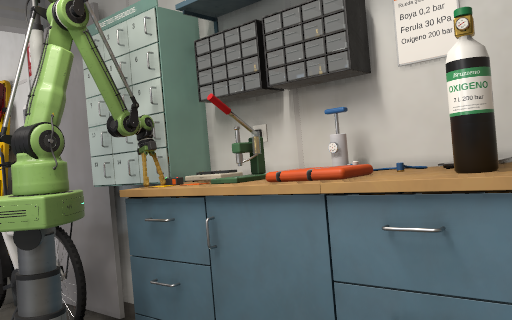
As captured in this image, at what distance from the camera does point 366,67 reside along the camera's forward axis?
5.826ft

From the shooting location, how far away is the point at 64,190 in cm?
156.8

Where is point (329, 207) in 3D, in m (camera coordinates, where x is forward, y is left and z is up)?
(1.288, -0.206, -0.133)

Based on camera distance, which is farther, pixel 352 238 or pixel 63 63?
pixel 63 63

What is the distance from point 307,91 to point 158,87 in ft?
2.42

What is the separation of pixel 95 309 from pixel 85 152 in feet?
3.53

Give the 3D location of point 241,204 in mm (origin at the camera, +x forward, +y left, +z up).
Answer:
(1507, 48, -146)

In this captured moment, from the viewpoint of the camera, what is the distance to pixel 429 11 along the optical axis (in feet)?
5.37

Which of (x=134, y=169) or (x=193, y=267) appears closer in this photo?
(x=193, y=267)

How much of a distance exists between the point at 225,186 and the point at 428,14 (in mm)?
948

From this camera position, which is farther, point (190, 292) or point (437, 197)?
point (190, 292)

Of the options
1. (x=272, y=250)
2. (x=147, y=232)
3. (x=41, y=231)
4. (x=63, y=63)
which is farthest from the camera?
(x=147, y=232)

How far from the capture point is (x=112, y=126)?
72.76 inches

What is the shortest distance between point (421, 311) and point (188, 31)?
1.78 m

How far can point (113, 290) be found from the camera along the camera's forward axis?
2972 mm

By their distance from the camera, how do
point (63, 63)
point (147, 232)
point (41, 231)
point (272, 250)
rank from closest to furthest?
point (272, 250) → point (41, 231) → point (63, 63) → point (147, 232)

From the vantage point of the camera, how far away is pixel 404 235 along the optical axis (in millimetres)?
1149

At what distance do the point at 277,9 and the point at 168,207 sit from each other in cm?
102.2

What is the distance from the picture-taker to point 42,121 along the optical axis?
1.55 m

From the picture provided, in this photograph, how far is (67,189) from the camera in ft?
5.21

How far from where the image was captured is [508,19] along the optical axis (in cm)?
148.3

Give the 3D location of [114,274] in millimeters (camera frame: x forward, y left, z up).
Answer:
(2953, 911, -738)

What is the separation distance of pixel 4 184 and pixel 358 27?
3.36m
